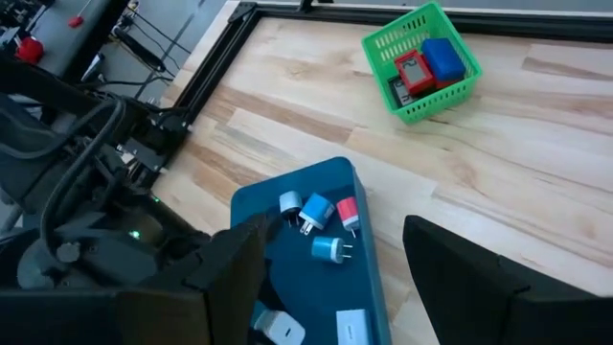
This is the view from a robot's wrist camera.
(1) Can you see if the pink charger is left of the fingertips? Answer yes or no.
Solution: No
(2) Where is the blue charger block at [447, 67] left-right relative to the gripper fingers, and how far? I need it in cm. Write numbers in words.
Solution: Right seventeen centimetres
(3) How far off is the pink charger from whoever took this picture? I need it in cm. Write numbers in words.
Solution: Forty centimetres
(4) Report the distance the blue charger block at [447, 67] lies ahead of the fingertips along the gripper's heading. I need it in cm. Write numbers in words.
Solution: Thirty-two centimetres
